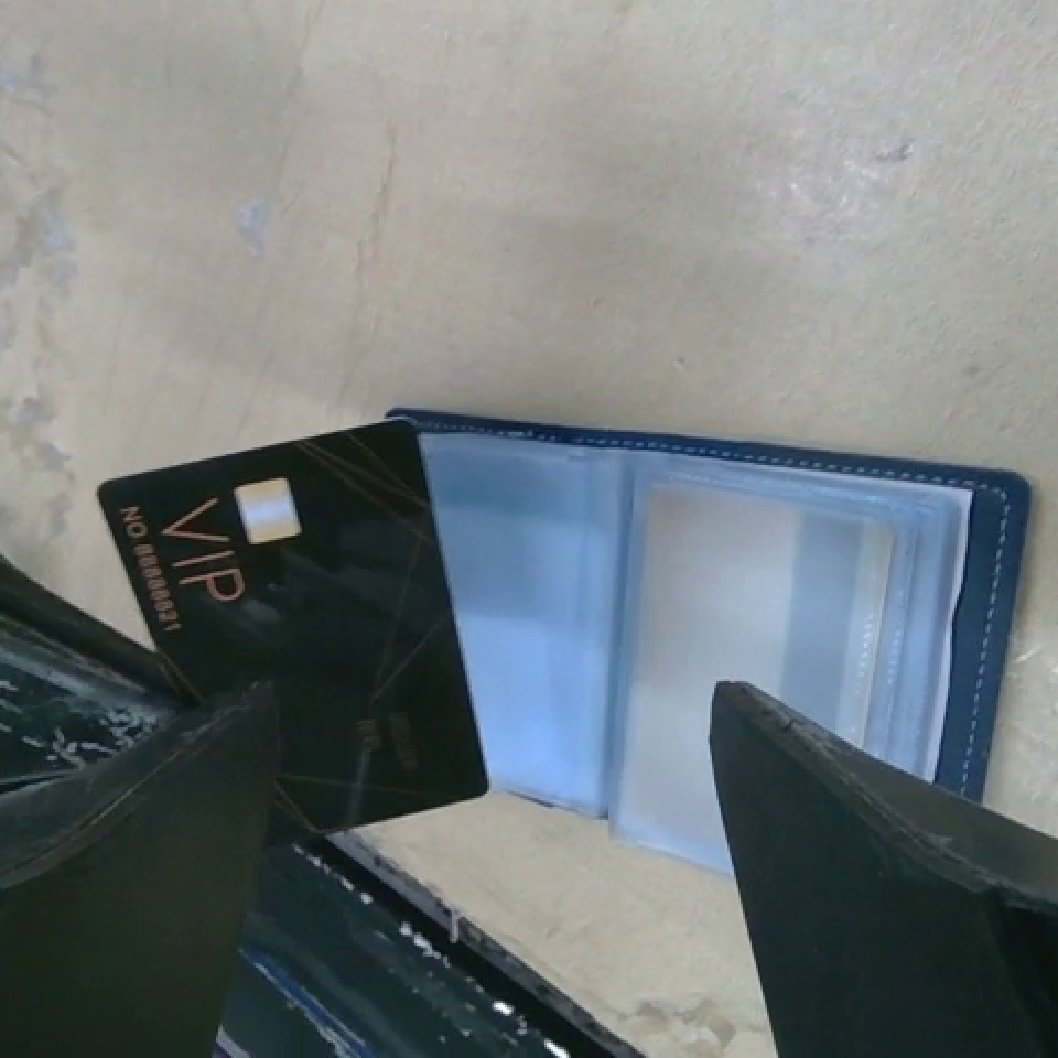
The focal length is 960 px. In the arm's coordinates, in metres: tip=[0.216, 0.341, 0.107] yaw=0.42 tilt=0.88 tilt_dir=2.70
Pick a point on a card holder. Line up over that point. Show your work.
Card holder: pixel (752, 629)
Where the gripper would land: (723, 605)
Gap right in the picture: about 0.007 m
Gap up in the picture: about -0.004 m
Picture right, in the arm's axes = (cos(yaw), sin(yaw)) = (cos(0.42), sin(0.42)) = (0.913, 0.408)
Picture up, in the arm's axes = (-sin(yaw), cos(yaw)) = (-0.408, 0.913)
Move = gap right * picture right + gap up * picture up = 0.007 * (0.913, 0.408) + (-0.004) * (-0.408, 0.913) = (0.008, -0.001) m
Goal = tip + move = (0.216, 0.341) + (0.008, -0.001) = (0.224, 0.340) m
Distance to move = sqrt(0.008^2 + (-0.001)^2) = 0.008 m
Already lined up (within 0.02 m)? 0.008 < 0.02, so yes
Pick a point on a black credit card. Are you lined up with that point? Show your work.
Black credit card: pixel (287, 620)
Where the gripper would land: (723, 605)
Gap right in the picture: about -0.042 m
Gap up in the picture: about 0.008 m
Picture right, in the arm's axes = (cos(yaw), sin(yaw)) = (cos(0.42), sin(0.42)) = (0.913, 0.408)
Picture up, in the arm's axes = (-sin(yaw), cos(yaw)) = (-0.408, 0.913)
Move = gap right * picture right + gap up * picture up = -0.042 * (0.913, 0.408) + 0.008 * (-0.408, 0.913) = (-0.042, -0.010) m
Goal = tip + move = (0.216, 0.341) + (-0.042, -0.010) = (0.174, 0.331) m
Distance to move = sqrt((-0.042)^2 + (-0.010)^2) = 0.043 m
Lined up (within 0.02 m)? 0.043 >= 0.02, so no
